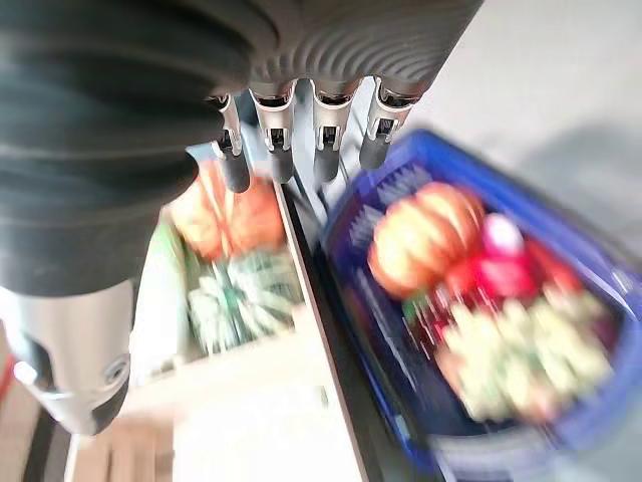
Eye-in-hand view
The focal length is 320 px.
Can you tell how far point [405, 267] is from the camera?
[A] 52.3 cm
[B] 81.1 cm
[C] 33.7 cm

[A]

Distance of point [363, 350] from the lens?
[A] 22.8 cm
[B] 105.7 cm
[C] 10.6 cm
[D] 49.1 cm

[D]

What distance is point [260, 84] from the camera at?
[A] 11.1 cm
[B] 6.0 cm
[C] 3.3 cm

[A]

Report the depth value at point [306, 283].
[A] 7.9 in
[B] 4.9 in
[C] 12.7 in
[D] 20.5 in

[D]

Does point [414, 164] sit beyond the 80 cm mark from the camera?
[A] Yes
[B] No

[B]

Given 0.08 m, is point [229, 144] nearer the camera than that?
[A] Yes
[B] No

[B]

